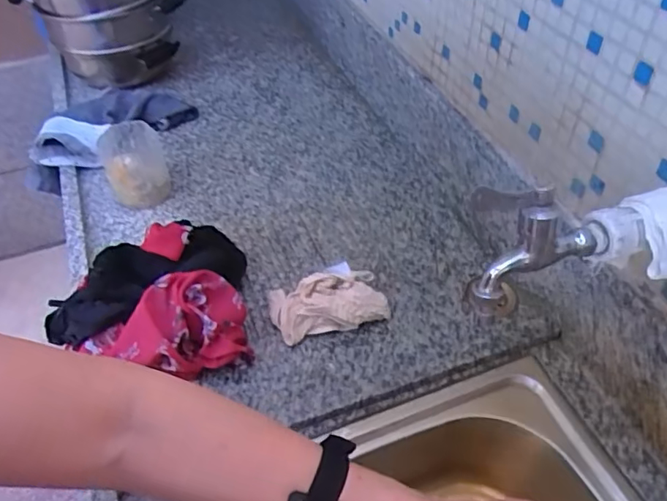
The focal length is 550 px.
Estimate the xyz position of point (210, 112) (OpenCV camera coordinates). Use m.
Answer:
(-0.251, -0.282, 1.121)

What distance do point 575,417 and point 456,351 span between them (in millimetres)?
155

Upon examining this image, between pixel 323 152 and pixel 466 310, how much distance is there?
0.43 m

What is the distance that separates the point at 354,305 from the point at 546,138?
316 millimetres

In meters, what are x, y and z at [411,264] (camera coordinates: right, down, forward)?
(0.117, 0.020, 0.823)

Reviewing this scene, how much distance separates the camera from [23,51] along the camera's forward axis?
144.5cm

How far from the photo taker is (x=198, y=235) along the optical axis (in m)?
0.77

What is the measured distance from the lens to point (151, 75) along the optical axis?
1181mm

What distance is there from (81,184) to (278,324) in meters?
0.46

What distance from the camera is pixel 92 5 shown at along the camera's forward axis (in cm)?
104.4

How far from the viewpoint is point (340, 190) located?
956 millimetres

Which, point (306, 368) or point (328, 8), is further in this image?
point (328, 8)

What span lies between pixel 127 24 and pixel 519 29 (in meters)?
0.77

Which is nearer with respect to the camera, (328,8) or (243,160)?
(243,160)

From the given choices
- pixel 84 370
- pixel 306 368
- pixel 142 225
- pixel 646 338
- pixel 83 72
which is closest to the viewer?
pixel 84 370

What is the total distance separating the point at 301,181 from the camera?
3.184 feet

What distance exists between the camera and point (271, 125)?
3.598 feet

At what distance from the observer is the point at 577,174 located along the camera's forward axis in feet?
2.08

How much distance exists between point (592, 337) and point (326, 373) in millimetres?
326

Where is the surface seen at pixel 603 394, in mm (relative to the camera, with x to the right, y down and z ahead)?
(324, 173, 659)

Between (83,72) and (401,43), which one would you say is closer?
(401,43)

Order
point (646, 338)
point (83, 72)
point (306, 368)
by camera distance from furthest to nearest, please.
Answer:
point (83, 72), point (306, 368), point (646, 338)

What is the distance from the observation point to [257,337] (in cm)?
73.2
